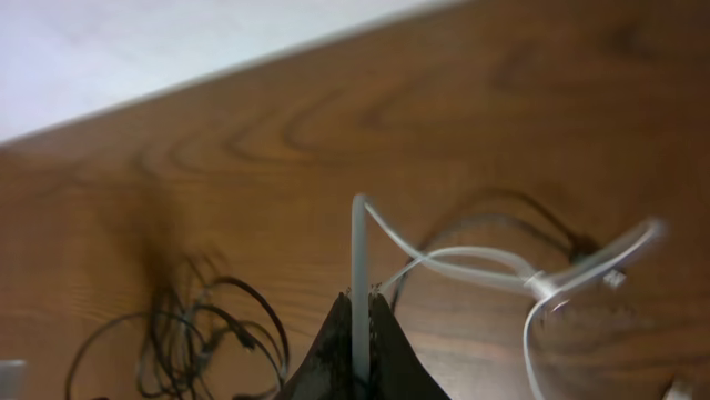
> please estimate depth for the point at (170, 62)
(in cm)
It's roughly 46.5 cm from the lens.
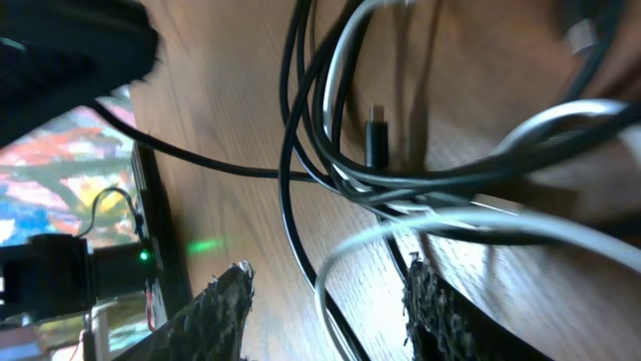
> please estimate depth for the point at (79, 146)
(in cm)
It's roughly 94.3 cm from the lens.
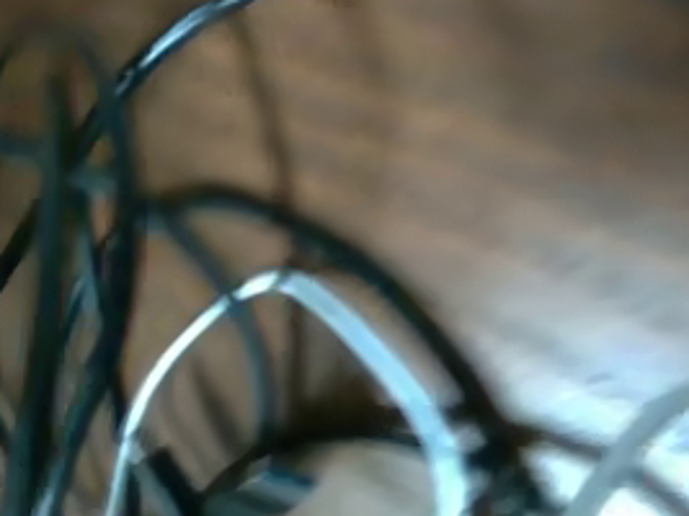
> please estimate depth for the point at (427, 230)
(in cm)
It's roughly 16.0 cm from the lens.
